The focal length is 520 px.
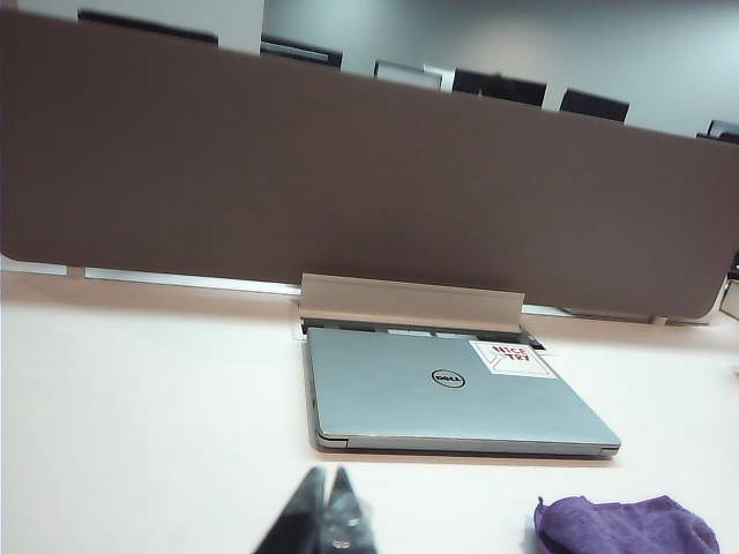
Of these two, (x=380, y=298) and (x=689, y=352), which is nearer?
(x=380, y=298)

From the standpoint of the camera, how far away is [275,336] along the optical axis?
68.9cm

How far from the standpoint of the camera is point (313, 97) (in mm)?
704

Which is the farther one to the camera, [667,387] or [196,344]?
[667,387]

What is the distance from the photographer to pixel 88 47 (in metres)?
0.63

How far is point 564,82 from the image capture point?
4110mm

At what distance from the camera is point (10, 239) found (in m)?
0.70

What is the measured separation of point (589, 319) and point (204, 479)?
753 millimetres

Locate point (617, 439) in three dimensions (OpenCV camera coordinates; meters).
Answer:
(0.254, 0.172, 0.563)

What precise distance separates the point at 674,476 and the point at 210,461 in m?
0.47

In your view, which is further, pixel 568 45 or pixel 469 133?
pixel 568 45

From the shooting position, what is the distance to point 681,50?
402.7cm

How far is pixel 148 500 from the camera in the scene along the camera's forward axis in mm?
405

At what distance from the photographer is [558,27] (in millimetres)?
3980

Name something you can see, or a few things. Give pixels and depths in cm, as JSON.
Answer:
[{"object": "closed flat silver-grey laptop", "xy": [445, 387], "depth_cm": 60.2}]

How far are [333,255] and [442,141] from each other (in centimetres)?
23.5

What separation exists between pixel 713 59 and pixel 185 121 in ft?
15.19

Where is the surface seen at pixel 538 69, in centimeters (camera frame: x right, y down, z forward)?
(123.3, -161.6, 407.7)
